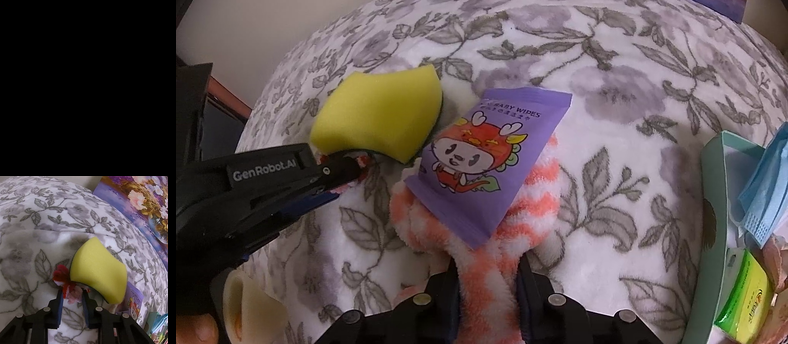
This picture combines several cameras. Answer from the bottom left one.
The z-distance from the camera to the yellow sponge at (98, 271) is 108 mm.
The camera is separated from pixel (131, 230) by 274 mm.
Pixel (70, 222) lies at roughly 178 mm from the camera.
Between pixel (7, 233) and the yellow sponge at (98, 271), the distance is 165 mm.
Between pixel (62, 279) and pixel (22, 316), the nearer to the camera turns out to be pixel (22, 316).
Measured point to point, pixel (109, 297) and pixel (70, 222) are 161 mm apart.
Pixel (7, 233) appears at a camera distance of 111 mm.
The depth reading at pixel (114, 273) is 126 mm.
